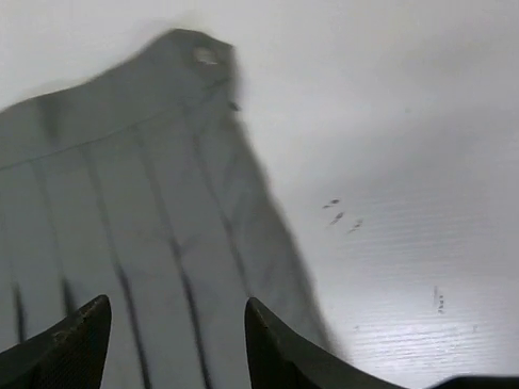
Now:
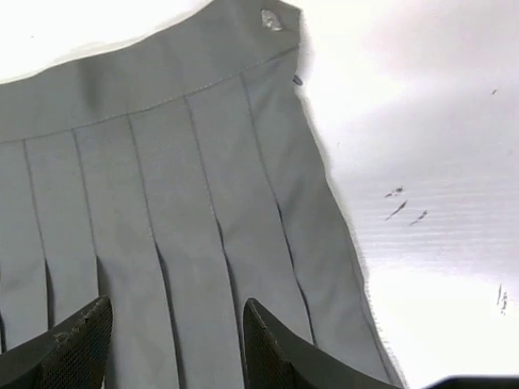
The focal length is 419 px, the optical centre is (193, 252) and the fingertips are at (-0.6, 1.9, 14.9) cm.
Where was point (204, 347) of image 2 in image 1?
[167, 361]
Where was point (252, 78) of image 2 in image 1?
[192, 107]
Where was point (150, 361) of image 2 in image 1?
[116, 378]
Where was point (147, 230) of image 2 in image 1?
[108, 250]
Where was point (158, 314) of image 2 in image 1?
[120, 331]
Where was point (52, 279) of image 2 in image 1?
[22, 302]
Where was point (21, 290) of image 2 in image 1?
out of view
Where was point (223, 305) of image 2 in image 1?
[181, 318]
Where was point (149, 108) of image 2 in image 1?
[103, 137]
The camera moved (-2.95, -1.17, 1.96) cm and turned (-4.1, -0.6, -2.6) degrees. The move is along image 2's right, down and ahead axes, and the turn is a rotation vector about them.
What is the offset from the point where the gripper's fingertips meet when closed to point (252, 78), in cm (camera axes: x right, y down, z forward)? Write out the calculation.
Match in image 1: (192, 107)
Lens distortion: small
Without the rotation = (192, 107) rotated by (4.1, 0.6, 2.6) degrees = (204, 73)
Shift in x = 204 - 252 = -48 px
Pixels from centre = 204 - 193 = 11 px
Depth = (focal length * move right - pixels from centre * move ahead) / shift = (419 * (-2.95) - 11 * 1.96) / (-48) = (-1236.05 - 21.56) / (-48) = -1257.61 / (-48) = 26.2 cm
Right of the camera ≈ 3.8 cm
Down from the camera ≈ -11.0 cm
Offset = (right, down, depth) - fingertips = (3.8, -11.0, 26.2) - (-0.6, 1.9, 14.9) = (4.4, -12.9, 11.3) cm
Is that point where the fingertips would close? no
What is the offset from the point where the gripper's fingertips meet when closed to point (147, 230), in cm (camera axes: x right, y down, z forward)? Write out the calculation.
Match in image 1: (108, 250)
Lens distortion: small
Without the rotation = (108, 250) rotated by (4.1, 0.6, 2.6) degrees = (113, 216)
Shift in x = 113 - 147 = -34 px
Pixels from centre = 113 - 193 = -80 px
Depth = (focal length * move right - pixels from centre * move ahead) / shift = (419 * (-2.95) - (-80) * 1.96) / (-34) = (-1236.05 - (-156.8)) / (-34) = -1079.25 / (-34) = 31.7 cm
Right of the camera = (x - centre x) * depth / focal length = (147 - 193) * 31.7 / 419 = -3.5 cm
Down from the camera = (y - centre y) * depth / focal length = (230 - 252) * 31.7 / 419 = -1.7 cm
Offset = (right, down, depth) - fingertips = (-3.5, -1.7, 31.7) - (-0.6, 1.9, 14.9) = (-2.9, -3.6, 16.8) cm
Is that point where the fingertips would close? no
